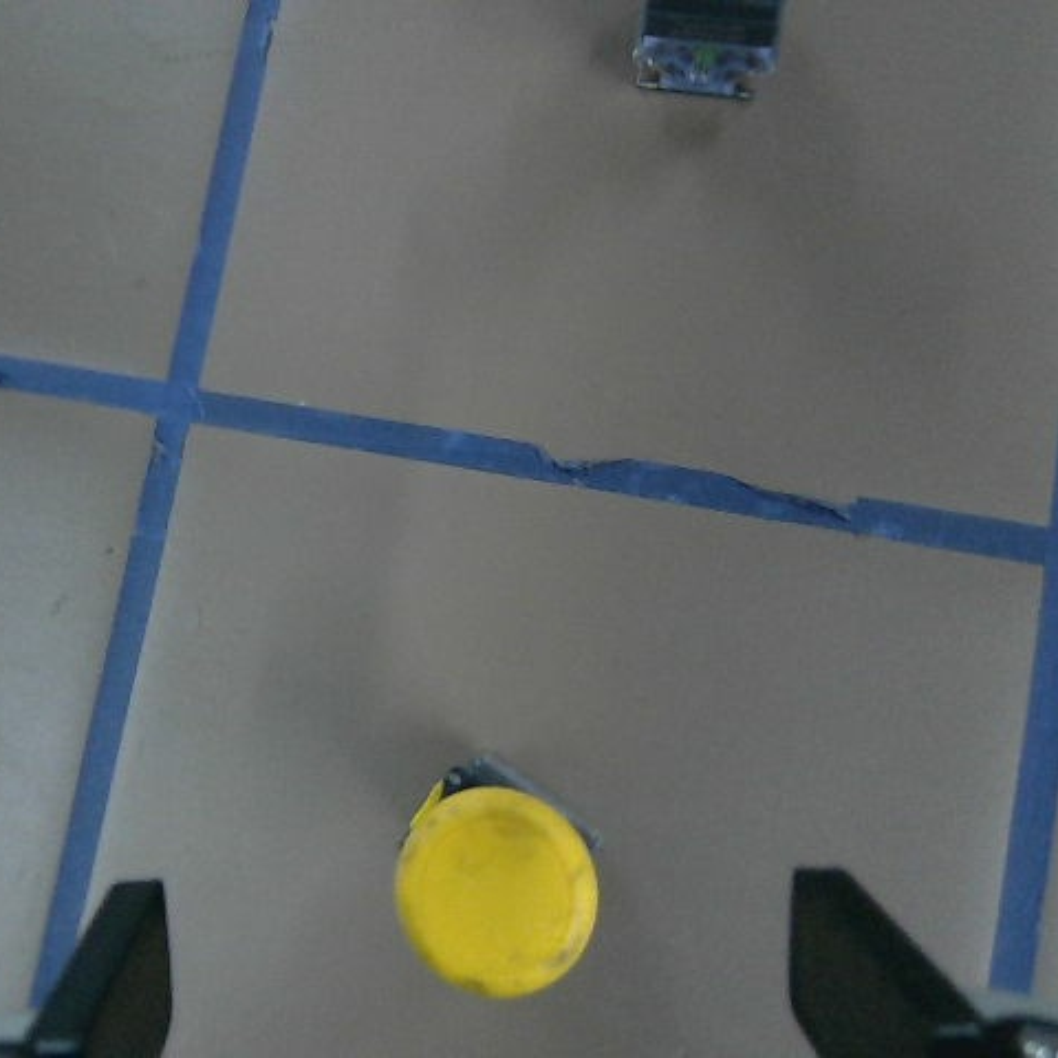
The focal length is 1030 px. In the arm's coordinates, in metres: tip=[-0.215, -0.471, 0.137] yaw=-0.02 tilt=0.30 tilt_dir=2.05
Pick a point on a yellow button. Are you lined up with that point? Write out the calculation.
Yellow button: at (497, 891)
Going straight down, the gripper lands at: (493, 842)
Error right in the picture ≈ 0.001 m
Error up in the picture ≈ -0.010 m
Picture right, in the arm's axes = (cos(yaw), sin(yaw)) = (cos(-0.02), sin(-0.02)) = (1.000, -0.020)
Picture up, in the arm's axes = (-sin(yaw), cos(yaw)) = (0.020, 1.000)
Move = error right × picture right + error up × picture up = 0.001 × (1.000, -0.020) + (-0.010) × (0.020, 1.000) = (0.001, -0.010) m
Goal = tip + move = (-0.215, -0.471) + (0.001, -0.010) = (-0.214, -0.481) m
Length of the move = √(0.001² + (-0.010)²) = 0.010 m
Lined up (within 0.02 m)? 0.010 < 0.02, so yes
